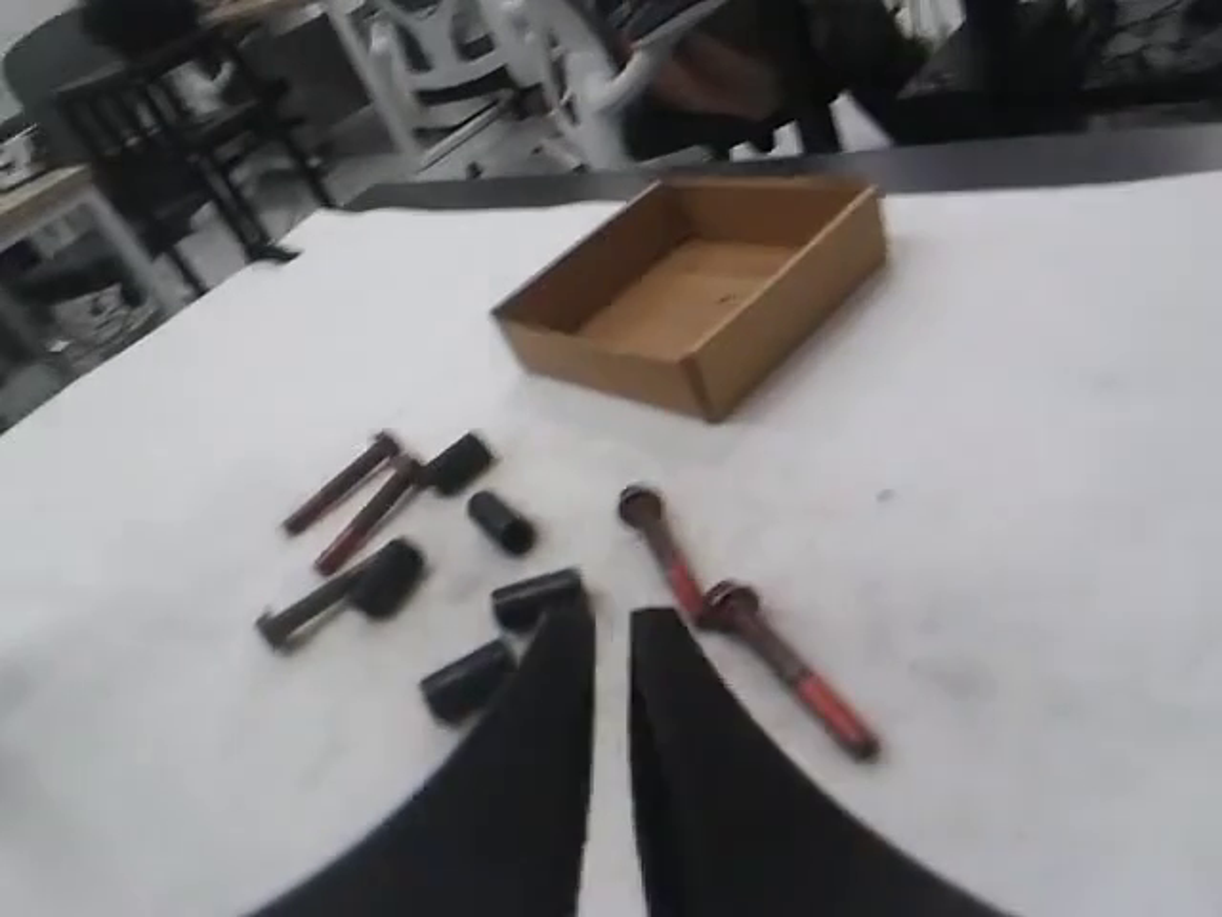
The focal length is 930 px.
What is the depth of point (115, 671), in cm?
42.6
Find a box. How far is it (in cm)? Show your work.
Position in the image: (611, 362)
Endpoints: (581, 385), (848, 178)
Size in the image = √((848 − 581)² + (385 − 178)²) = 338 px
Real size ≈ 17.2 cm
Depth = focal length × real size / size in the image = 930 × 17.2 / 338 = 47.3 cm
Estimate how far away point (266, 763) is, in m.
0.346
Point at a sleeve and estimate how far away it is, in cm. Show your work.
Position in the image: (537, 595)
Endpoints: (493, 616), (582, 587)
Size in the image = √((582 − 493)² + (616 − 587)²) = 94 px
Real size ≈ 3.5 cm
Depth = focal length × real size / size in the image = 930 × 3.5 / 94 = 34.6 cm
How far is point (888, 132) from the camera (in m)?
1.747
